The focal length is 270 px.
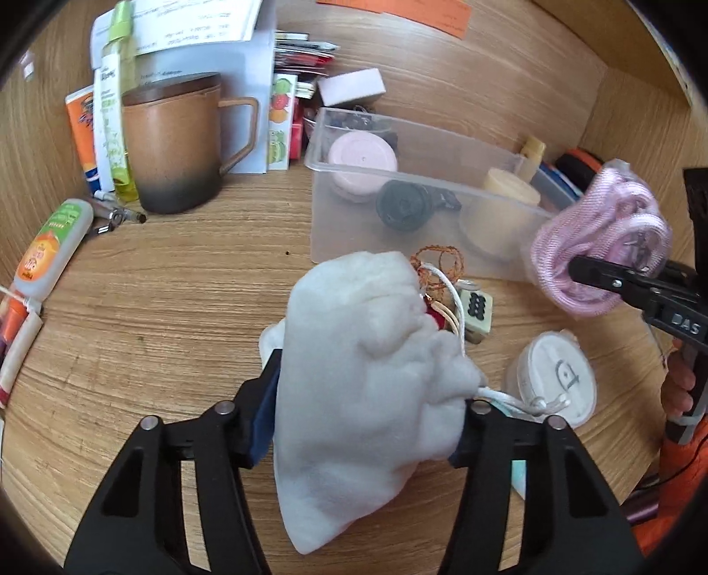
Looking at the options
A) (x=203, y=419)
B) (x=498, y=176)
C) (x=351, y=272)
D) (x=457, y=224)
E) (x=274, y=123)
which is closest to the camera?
(x=203, y=419)

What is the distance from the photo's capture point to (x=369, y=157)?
20.9 cm

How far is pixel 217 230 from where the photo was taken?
190 mm

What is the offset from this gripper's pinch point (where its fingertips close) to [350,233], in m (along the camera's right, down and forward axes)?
(-0.002, -0.067, 0.033)

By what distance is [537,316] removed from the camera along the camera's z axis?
0.188 metres

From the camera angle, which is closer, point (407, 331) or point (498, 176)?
point (407, 331)

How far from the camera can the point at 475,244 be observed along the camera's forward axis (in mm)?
174

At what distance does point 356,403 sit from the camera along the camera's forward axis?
70 millimetres

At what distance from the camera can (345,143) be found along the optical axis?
0.675ft

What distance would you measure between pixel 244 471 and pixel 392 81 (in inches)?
16.82

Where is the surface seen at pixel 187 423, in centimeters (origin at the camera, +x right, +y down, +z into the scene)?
(-5.4, 4.4, 6.8)

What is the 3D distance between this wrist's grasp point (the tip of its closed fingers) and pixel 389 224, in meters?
0.080

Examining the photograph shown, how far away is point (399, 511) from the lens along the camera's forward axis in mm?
89

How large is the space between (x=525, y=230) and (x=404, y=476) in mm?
172

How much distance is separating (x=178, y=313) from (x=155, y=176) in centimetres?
11.9

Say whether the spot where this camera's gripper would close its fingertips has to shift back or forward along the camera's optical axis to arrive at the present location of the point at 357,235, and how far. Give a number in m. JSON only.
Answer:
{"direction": "forward", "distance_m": 0.035}

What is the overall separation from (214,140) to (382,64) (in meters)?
0.251

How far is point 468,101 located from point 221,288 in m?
0.415

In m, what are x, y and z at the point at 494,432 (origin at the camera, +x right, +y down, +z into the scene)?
(0.041, 0.042, 0.063)

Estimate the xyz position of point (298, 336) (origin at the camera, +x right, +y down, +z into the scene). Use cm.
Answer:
(-1.7, 1.5, 8.1)

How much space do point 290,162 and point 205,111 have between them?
0.140 meters

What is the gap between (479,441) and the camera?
0.064 m

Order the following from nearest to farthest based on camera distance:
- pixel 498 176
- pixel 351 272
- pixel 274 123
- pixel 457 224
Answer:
1. pixel 351 272
2. pixel 457 224
3. pixel 498 176
4. pixel 274 123

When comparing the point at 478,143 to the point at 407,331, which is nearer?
the point at 407,331

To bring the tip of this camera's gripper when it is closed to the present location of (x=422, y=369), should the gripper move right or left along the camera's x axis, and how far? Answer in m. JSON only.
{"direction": "right", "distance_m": 0.020}

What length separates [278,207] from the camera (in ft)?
0.730
